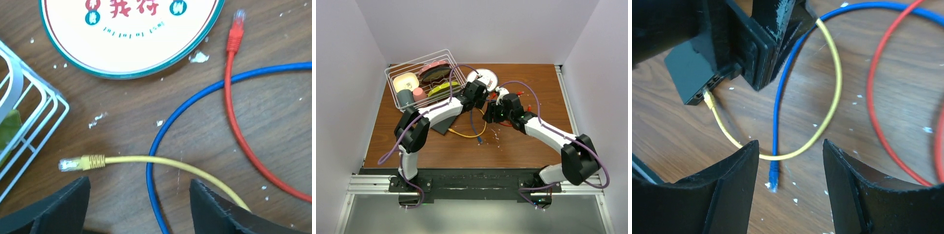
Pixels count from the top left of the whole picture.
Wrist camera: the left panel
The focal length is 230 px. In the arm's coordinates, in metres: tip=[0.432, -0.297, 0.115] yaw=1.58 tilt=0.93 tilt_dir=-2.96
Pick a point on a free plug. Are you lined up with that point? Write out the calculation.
Free plug: at (238, 20)
Going straight down, the gripper lands at: (163, 175)
Offset right in the picture: about 0.077 m
Offset up in the picture: about 0.151 m
Picture right, in the arm's axes = (cos(yaw), sin(yaw)) = (cos(1.58), sin(1.58)) = (-0.009, 1.000)
Picture up, in the arm's axes = (-sin(yaw), cos(yaw)) = (-1.000, -0.009)
Move = offset right * picture right + offset up * picture up = 0.077 * (-0.009, 1.000) + 0.151 * (-1.000, -0.009) = (-0.152, 0.076) m
Target = tip + move = (0.432, -0.297) + (-0.152, 0.076) = (0.280, -0.221) m
Distance to move = sqrt((-0.152)^2 + 0.076^2) = 0.170 m
Lined up (within 0.02 m)? 0.170 >= 0.02, so no
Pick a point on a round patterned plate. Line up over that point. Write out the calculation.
Round patterned plate: at (130, 35)
Going straight down, the gripper lands at: (163, 175)
Offset right in the picture: about -0.033 m
Offset up in the picture: about 0.147 m
Picture right, in the arm's axes = (cos(yaw), sin(yaw)) = (cos(1.58), sin(1.58)) = (-0.009, 1.000)
Picture up, in the arm's axes = (-sin(yaw), cos(yaw)) = (-1.000, -0.009)
Move = offset right * picture right + offset up * picture up = -0.033 * (-0.009, 1.000) + 0.147 * (-1.000, -0.009) = (-0.147, -0.034) m
Target = tip + move = (0.432, -0.297) + (-0.147, -0.034) = (0.285, -0.331) m
Distance to move = sqrt((-0.147)^2 + (-0.034)^2) = 0.151 m
Lined up before moving (within 0.02 m)? 0.151 >= 0.02, so no
